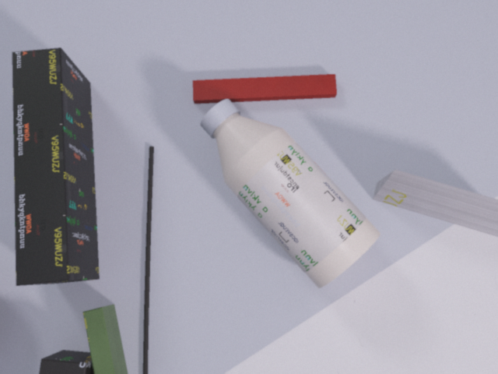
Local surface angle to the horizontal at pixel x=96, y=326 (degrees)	0°
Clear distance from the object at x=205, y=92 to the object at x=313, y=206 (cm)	1.6 centimeters
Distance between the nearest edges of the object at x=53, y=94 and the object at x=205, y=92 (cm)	8.6 centimeters
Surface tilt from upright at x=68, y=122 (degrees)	0°
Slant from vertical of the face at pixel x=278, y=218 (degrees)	47°
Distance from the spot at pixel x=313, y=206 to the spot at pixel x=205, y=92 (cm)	14.0 centimeters
